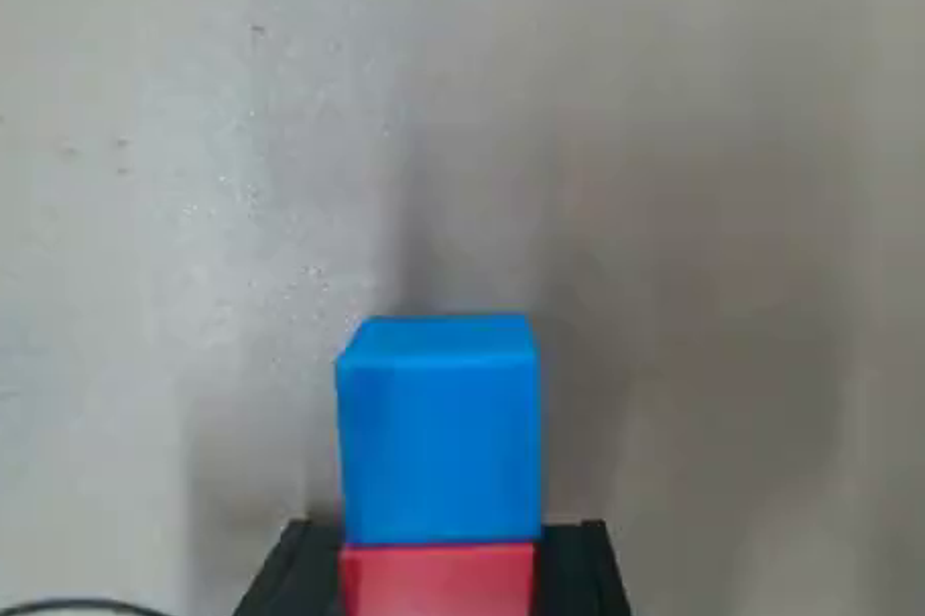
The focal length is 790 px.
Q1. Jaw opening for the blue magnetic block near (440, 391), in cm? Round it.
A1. 3

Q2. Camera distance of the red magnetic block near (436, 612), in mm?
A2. 132

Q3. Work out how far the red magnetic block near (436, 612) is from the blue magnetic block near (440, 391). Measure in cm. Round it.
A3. 4

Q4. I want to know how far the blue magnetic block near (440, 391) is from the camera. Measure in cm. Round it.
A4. 13

